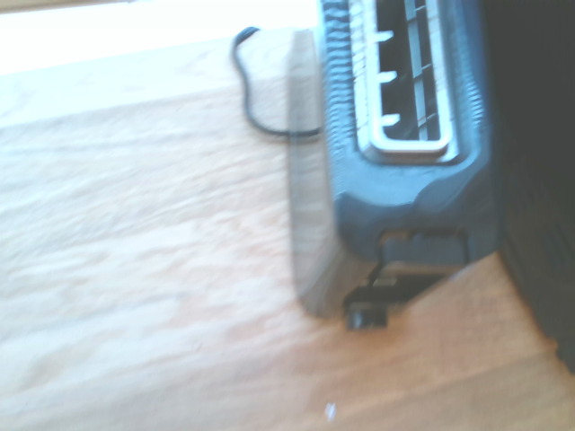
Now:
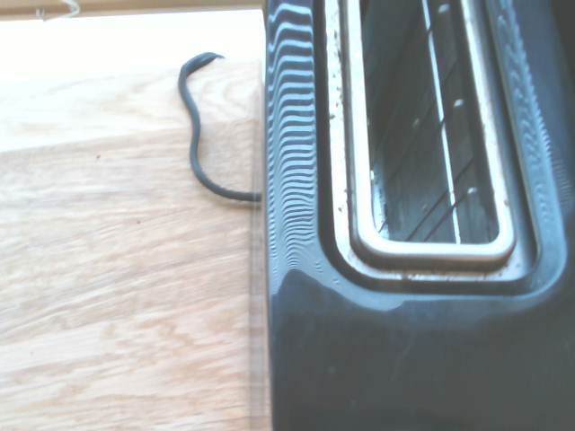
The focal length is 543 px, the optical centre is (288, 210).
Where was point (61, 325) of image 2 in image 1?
[165, 224]
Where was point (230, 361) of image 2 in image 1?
[278, 244]
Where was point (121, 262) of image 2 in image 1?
[201, 181]
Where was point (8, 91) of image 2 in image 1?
[110, 62]
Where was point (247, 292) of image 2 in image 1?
[286, 198]
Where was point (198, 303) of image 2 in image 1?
[254, 207]
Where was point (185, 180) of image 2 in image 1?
[239, 124]
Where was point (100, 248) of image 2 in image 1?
[185, 172]
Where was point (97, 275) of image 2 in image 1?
[186, 190]
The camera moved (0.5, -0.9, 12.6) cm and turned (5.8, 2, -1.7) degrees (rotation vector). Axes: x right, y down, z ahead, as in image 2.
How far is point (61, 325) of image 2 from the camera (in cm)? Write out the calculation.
Match in image 1: (165, 224)
Lens distortion: small
With the camera's turn undone = (165, 224) rotated by (-5.8, -2, 1.7) degrees = (143, 276)
Parallax in x = 143 − 61 = 82 px
Pixels from centre = 143 − 288 = -145 px
Depth = (focal length × move right − pixels from centre × move ahead) ÷ parallax = (543 × 0.5 − (-145) × 12.6) ÷ 82 = (271.5 − (-1827)) ÷ 82 = 2098.5 ÷ 82 = 25.6 cm
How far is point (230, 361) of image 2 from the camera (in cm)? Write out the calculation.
Match in image 1: (278, 244)
Lens distortion: small
With the camera's turn undone = (278, 244) rotated by (-5.8, -2, 1.7) degrees = (257, 299)
Parallax in y = 299 − 361 = -62 px
Pixels from centre = 299 − 210 = 89 px
Depth = (focal length × move down − pixels from centre × move ahead) ÷ parallax = (543 × (-0.9) − 89 × 12.6) ÷ (-62) = (-488.7 − 1121.4) ÷ (-62) = -1610.1 ÷ (-62) = 26.0 cm
